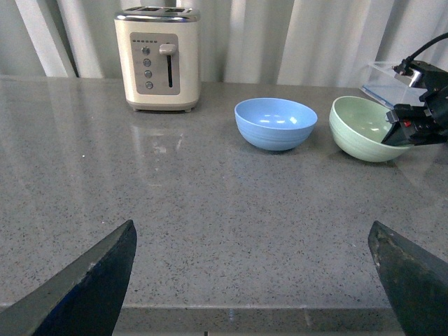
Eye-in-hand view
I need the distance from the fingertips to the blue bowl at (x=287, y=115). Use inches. Approximately 17.0 in.
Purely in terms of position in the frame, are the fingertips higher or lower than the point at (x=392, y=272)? Higher.
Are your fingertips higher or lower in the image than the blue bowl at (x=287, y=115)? Lower.
